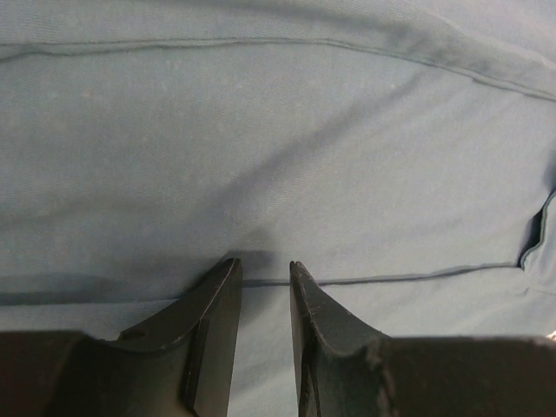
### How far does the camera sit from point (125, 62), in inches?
4.4 in or so.

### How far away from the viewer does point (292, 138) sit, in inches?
5.8 in, roughly.

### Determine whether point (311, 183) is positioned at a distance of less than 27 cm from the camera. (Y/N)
Y

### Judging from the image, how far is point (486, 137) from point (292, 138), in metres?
Somewhere around 0.146 m.

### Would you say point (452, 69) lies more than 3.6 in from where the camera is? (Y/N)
Y

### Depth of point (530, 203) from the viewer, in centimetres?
Close to 26.4 cm.

